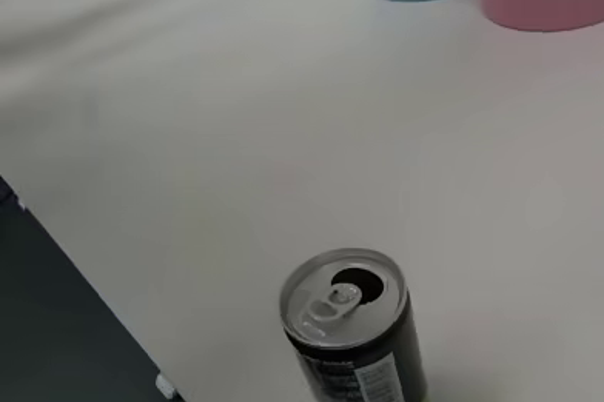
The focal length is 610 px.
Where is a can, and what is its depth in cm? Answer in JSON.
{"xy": [355, 358], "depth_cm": 23.1}
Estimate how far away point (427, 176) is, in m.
0.449
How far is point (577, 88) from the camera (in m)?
0.496
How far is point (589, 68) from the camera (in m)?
0.513
